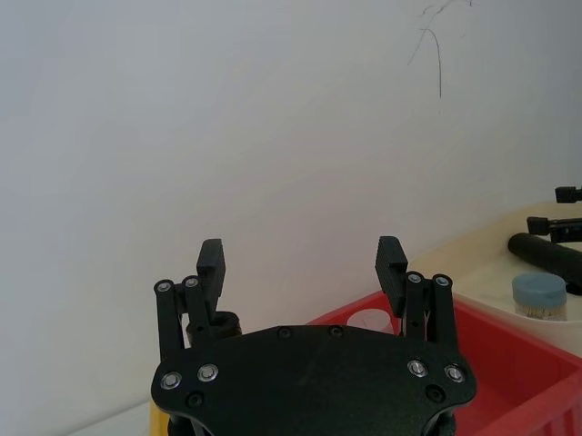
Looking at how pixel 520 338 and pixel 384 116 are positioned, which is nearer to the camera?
pixel 520 338

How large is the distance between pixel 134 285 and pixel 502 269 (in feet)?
1.93

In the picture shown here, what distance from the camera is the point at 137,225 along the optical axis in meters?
0.41

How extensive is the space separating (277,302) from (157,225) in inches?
7.60

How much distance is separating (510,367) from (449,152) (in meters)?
0.34

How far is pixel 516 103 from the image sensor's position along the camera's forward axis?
58.9 centimetres

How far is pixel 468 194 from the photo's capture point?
1.956ft

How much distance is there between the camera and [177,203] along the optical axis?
41.6 cm

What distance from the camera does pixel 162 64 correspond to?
0.37m

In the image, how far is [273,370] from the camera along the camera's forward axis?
0.356 feet

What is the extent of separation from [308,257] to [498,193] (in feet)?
1.23

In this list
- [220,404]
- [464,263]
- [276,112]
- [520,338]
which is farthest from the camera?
[464,263]

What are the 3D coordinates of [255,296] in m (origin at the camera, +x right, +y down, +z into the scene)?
(-0.047, 0.104, 0.482)

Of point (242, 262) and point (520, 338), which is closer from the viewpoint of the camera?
point (520, 338)

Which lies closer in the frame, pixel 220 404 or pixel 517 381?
pixel 220 404

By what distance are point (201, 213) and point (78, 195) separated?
0.13 m

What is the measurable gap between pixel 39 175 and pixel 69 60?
0.12m

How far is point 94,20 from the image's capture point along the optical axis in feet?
1.11

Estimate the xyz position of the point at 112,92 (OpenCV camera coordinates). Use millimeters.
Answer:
(-180, -129, 360)

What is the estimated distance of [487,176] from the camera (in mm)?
604

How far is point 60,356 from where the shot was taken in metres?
0.42

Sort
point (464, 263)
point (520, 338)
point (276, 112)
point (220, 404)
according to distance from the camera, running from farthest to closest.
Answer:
1. point (464, 263)
2. point (276, 112)
3. point (520, 338)
4. point (220, 404)

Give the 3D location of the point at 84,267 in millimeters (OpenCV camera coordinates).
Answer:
(-231, 54, 398)
